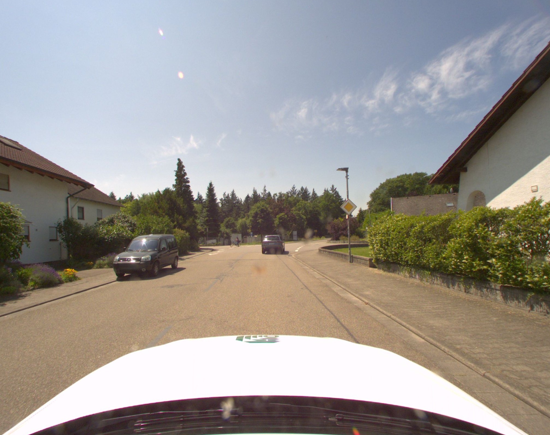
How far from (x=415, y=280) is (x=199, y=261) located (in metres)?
13.1

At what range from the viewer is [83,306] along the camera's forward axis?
580 cm

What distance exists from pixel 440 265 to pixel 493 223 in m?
1.53

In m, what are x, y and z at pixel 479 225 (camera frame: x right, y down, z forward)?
(4.74, 0.21, 6.62)

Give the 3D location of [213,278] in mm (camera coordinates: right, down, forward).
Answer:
(-2291, 2223, 9415)

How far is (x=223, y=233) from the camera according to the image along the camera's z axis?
177 ft

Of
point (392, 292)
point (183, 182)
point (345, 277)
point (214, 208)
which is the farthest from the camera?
point (214, 208)

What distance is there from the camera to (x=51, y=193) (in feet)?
51.4

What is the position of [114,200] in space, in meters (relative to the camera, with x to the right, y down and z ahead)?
(-20.63, -2.10, 32.28)

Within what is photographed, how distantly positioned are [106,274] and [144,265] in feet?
9.69

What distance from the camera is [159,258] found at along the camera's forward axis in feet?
35.7

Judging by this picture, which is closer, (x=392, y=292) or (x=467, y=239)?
(x=467, y=239)

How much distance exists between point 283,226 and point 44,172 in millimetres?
54060

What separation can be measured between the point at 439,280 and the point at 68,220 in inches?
747

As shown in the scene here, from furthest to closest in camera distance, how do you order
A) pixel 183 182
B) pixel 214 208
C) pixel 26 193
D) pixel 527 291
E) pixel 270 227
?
pixel 270 227 → pixel 214 208 → pixel 183 182 → pixel 26 193 → pixel 527 291

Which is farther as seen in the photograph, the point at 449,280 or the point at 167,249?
the point at 167,249

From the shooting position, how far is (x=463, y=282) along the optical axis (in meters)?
6.39

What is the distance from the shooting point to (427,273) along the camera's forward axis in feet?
24.7

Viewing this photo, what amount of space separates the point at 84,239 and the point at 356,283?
1560 centimetres

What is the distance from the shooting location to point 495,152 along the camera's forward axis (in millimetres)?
10388

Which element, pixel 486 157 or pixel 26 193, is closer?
pixel 486 157

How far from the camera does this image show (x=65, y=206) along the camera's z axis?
16.7 metres

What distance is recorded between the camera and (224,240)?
53.6 metres
